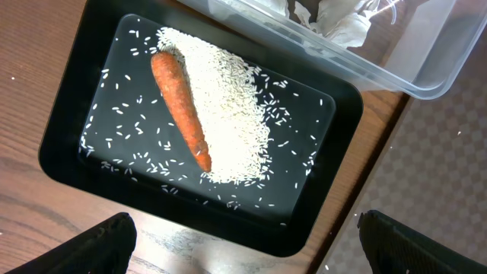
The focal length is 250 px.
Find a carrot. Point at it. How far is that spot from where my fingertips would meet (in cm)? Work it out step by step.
Where the fingertips would meet: pixel (242, 225), depth: about 9.5 cm
Carrot: pixel (166, 68), depth: about 23.5 cm
Forward = object depth - fingertip depth = 23.5 - 9.5 = 14.0 cm
Right of the fingertips: about -7.4 cm
Down from the fingertips: about -9.9 cm
Total distance = sqrt(forward^2 + right^2 + down^2) = sqrt(14.0^2 + (-7.4)^2 + (-9.9)^2) = 18.7 cm
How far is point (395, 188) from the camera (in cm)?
29.2
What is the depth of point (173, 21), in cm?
25.0
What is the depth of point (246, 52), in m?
0.257
